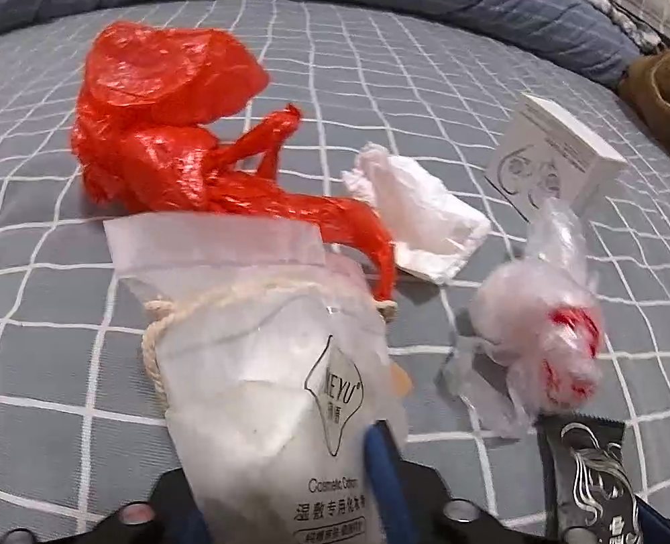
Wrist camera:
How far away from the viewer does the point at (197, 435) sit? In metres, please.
0.079 m, roughly.
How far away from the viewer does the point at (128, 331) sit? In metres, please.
0.144 m, roughly.
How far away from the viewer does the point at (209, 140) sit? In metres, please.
0.160 m, roughly.
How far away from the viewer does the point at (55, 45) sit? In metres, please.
0.422 m, roughly.
